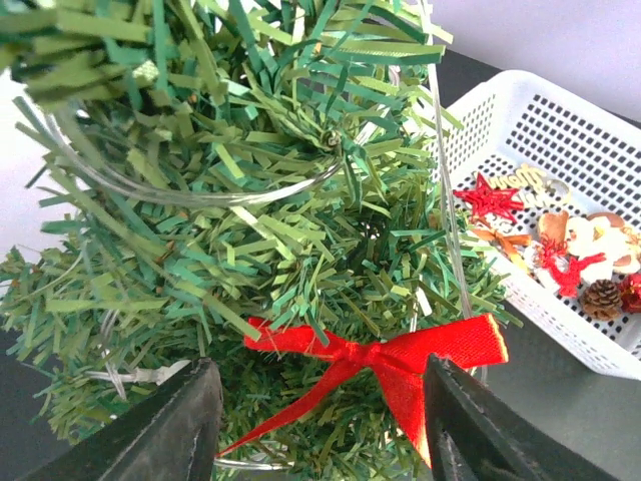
1. To slide the red bow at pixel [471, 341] to the nearest side edge of the photo, which way should it move, right or left? Format: JSON
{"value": "right"}
2. If each half of the frame held a separate inventory, which half's inventory, right or left, would contain the pine cone? Format: JSON
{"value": "right"}
3. Suppose the arm on whichever side of the frame is closer handles the pine cone. Is that the right-side arm? Format: JSON
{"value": "yes"}
4. Should a person facing the camera turn left to look at the red bow? Format: JSON
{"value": "yes"}
